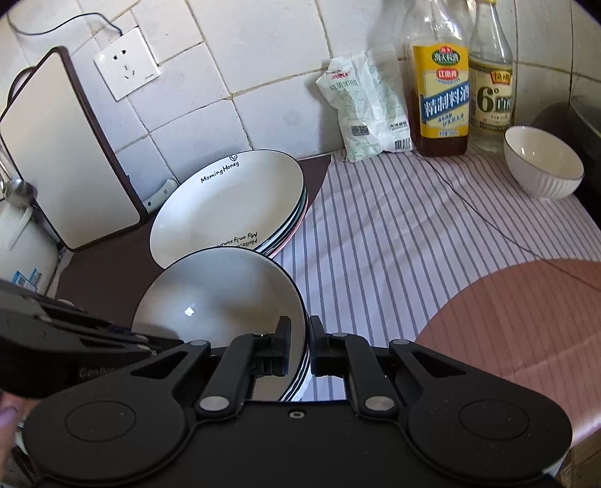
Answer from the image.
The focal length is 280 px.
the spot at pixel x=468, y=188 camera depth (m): 0.286
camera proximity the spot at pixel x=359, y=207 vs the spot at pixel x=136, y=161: spot at pixel x=359, y=207
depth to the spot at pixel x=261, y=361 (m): 0.094
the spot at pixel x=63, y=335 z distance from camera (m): 0.085
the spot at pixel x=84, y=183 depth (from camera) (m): 0.368
